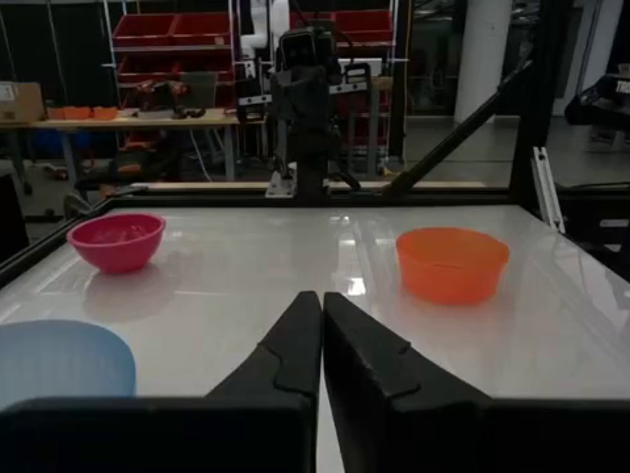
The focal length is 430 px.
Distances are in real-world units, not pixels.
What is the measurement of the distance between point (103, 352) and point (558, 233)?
60.6 centimetres

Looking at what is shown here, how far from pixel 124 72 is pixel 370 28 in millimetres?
2038

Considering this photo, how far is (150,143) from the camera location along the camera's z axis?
2.981m

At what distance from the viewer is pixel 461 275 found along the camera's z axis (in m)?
0.434

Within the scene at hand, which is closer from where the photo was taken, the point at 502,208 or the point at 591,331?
the point at 591,331

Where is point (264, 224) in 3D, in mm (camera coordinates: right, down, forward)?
(-83, -20, 685)

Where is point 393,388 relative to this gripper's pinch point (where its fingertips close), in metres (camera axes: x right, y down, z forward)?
(0.008, 0.002, -0.048)

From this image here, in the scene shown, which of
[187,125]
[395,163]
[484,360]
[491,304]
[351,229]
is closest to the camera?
[484,360]

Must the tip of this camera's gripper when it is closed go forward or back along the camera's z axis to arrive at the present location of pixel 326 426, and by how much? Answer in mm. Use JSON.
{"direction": "forward", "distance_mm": 193}

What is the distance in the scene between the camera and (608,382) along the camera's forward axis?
345mm

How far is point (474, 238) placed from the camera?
1.674ft

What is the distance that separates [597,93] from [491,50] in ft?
12.702

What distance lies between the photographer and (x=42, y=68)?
11.479 ft

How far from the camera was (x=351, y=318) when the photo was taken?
89mm

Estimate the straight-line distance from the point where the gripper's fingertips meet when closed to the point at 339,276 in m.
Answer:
0.405

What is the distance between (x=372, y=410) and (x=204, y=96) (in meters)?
3.118

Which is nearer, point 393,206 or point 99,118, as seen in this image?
point 393,206

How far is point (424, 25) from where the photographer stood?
4309mm

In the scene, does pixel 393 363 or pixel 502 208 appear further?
pixel 502 208

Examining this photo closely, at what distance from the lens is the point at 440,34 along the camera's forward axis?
4329mm

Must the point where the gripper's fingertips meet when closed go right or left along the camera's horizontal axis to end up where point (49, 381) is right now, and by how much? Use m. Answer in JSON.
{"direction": "left", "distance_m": 0.197}

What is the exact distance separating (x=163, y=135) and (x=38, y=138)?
1.392 m

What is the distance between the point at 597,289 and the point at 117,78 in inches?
142.75

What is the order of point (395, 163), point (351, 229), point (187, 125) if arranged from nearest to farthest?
1. point (351, 229)
2. point (187, 125)
3. point (395, 163)

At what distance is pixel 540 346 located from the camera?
388mm

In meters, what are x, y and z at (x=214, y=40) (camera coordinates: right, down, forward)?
(-0.802, -1.561, 3.342)

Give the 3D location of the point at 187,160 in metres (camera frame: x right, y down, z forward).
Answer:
(-0.981, -0.576, 3.201)
